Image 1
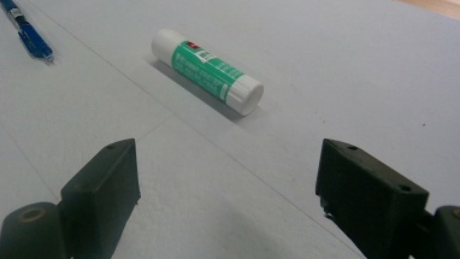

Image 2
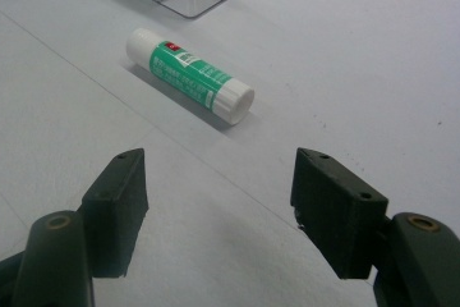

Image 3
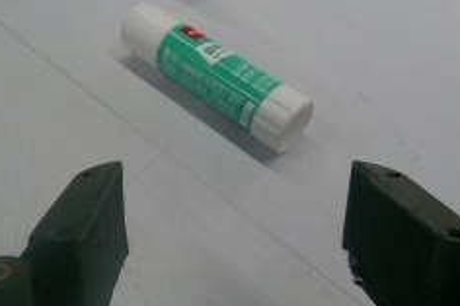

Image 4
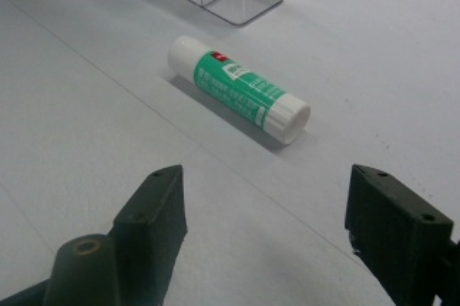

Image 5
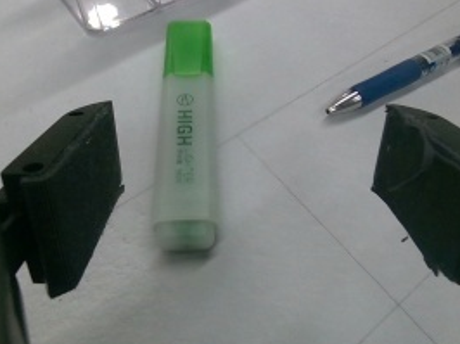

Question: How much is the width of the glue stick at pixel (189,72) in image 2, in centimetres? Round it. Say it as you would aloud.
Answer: two centimetres

